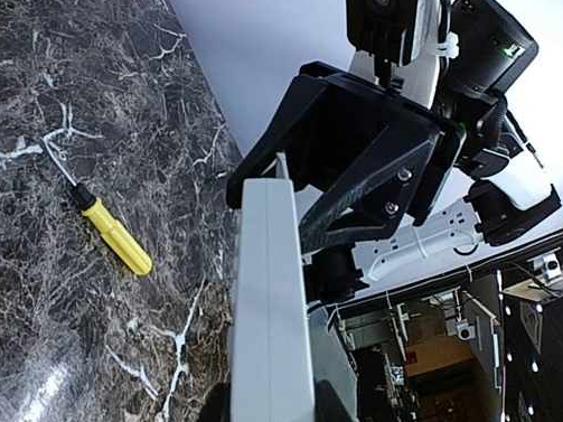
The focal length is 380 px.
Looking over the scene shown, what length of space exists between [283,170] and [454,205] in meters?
0.430

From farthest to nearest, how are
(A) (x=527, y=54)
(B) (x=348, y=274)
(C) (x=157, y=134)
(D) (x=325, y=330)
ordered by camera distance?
1. (D) (x=325, y=330)
2. (B) (x=348, y=274)
3. (C) (x=157, y=134)
4. (A) (x=527, y=54)

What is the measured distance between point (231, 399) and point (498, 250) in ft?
2.888

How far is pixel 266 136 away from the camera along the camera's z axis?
175mm

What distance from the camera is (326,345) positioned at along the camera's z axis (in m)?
0.806

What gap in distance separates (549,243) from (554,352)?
472.6 cm

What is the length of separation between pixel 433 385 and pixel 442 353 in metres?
0.446

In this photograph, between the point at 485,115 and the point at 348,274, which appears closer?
the point at 485,115

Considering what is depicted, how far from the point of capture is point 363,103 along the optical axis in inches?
7.32

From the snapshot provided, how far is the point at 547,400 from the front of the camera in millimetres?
3938

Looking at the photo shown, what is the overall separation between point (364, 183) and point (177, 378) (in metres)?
0.266

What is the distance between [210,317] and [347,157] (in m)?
0.279

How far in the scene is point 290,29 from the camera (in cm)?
65.8

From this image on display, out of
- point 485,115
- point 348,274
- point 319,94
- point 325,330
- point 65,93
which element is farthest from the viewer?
point 325,330

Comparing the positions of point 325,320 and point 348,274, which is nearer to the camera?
point 348,274

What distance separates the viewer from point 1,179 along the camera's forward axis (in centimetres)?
20.6

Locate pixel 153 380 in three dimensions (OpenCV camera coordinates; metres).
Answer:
(-0.106, 0.144, 0.291)

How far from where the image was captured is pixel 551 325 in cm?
407.7

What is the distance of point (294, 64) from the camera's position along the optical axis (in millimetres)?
686

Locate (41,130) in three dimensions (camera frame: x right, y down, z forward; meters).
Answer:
(-0.185, -0.061, 0.253)

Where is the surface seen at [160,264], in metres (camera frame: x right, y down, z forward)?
(-0.117, 0.053, 0.358)

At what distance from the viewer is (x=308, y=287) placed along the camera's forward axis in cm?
60.5

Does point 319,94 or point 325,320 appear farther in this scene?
point 325,320
